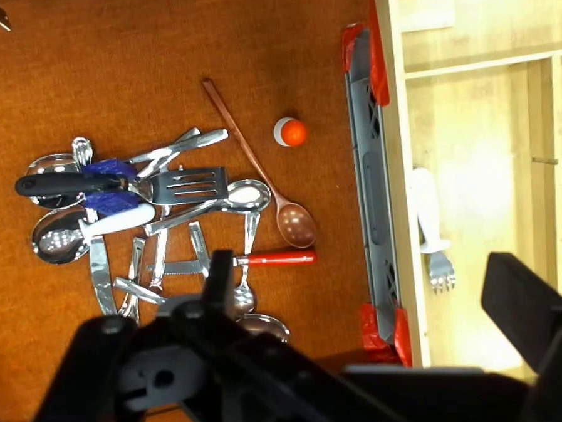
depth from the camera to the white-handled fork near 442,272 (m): 0.458
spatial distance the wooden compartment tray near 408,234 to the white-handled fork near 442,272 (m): 0.061
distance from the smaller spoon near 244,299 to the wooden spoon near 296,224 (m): 0.118
